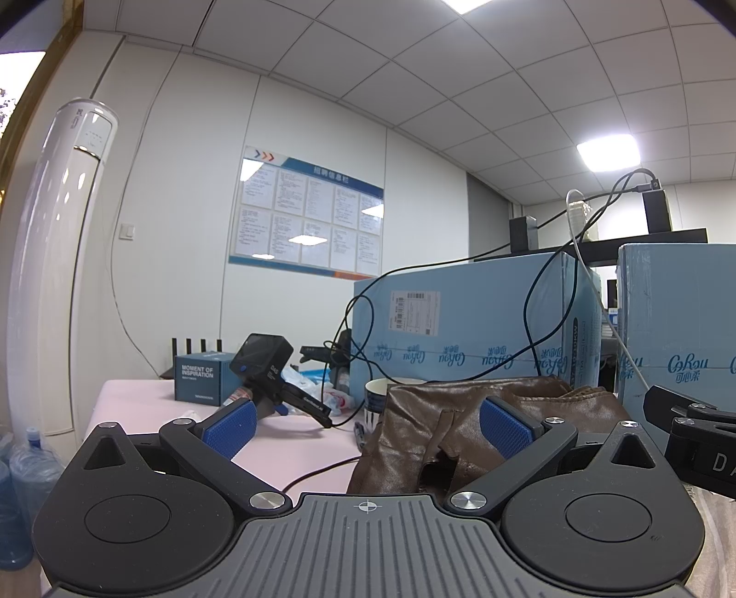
### Tell me which of the point at (305,95) and the point near (272,373) sits nearer to the lens.
The point near (272,373)

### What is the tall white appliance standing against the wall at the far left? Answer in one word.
Conditioner

### Estimate the distance between the camera and the pink table near (134,400).
0.538 m

### How far into the scene is the point at (186,171), counting from the camera?
1.675 m

### How far is the point at (589,161) from where the picture was taken?
2.593 m

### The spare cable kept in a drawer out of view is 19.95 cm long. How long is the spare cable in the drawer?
The spare cable is 19.95 cm long.

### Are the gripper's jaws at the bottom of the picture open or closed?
The gripper's jaws are open.

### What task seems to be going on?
A gripper with open jaws is being held up to a brown leathery item, seemingly to handle it.

